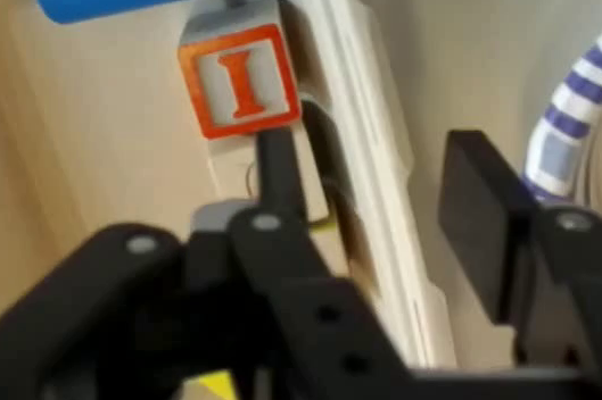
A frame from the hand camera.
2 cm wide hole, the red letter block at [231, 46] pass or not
no
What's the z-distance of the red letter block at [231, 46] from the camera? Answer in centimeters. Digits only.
24
